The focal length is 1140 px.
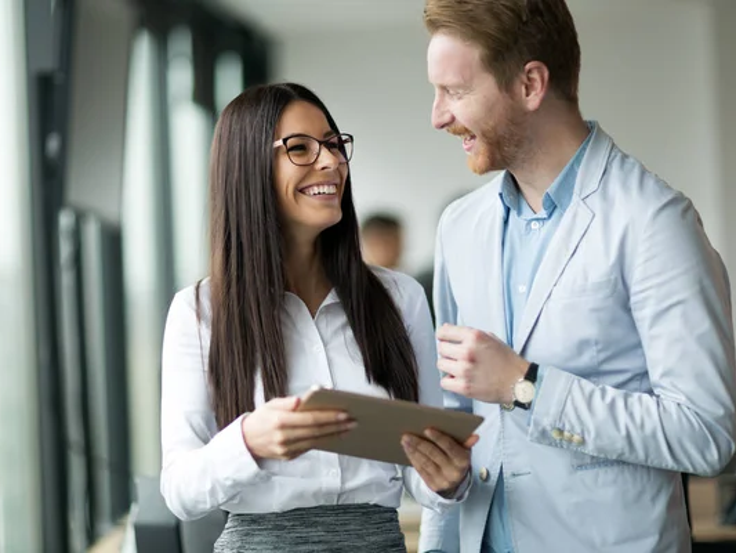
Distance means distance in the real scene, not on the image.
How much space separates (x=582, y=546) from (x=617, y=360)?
351mm

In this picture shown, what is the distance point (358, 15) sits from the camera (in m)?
10.8

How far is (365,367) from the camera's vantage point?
2186 mm

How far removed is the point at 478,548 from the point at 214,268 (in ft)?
2.42

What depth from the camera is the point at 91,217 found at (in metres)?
5.05

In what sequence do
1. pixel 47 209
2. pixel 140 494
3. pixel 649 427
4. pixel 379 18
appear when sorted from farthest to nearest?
pixel 379 18, pixel 47 209, pixel 140 494, pixel 649 427

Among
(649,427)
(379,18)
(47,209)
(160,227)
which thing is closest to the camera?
(649,427)

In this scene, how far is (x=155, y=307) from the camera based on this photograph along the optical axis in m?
7.20

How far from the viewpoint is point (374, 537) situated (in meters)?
2.13

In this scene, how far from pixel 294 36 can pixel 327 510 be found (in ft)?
32.0

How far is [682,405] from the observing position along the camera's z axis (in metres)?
1.94

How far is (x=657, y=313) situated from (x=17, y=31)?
3.10m

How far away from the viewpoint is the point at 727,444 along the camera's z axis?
77.5 inches

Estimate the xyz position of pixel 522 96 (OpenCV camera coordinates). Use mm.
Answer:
(292, -340, 2160)

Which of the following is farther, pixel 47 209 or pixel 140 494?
pixel 47 209

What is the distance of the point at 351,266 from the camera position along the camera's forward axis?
7.53 feet

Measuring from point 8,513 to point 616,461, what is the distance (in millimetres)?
2957

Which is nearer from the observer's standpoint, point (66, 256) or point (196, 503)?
point (196, 503)

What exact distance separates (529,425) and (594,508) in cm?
20

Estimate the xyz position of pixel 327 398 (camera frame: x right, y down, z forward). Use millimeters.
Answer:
(-61, 187, 1751)

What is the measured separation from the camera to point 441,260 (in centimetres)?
240

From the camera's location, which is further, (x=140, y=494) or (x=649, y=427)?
(x=140, y=494)

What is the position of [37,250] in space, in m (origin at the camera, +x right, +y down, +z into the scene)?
(-1.25, -0.10, 4.33)
